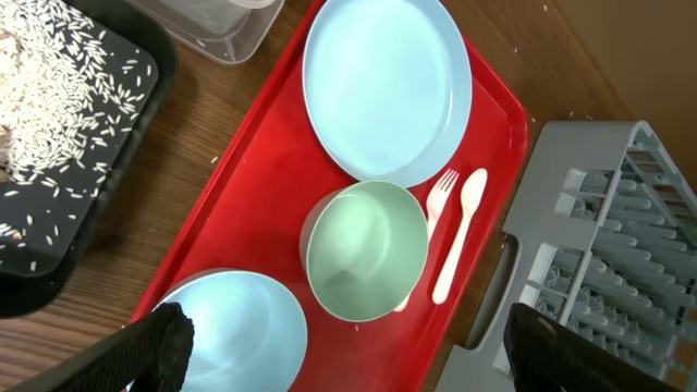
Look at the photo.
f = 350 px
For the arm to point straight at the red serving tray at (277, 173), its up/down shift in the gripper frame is 4 centimetres down.
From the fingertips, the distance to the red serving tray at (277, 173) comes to 21 centimetres.
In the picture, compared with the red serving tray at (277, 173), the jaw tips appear lower.
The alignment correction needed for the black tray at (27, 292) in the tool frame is 19 centimetres to the left and 7 centimetres down.
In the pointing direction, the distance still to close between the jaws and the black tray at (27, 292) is 9 centimetres.
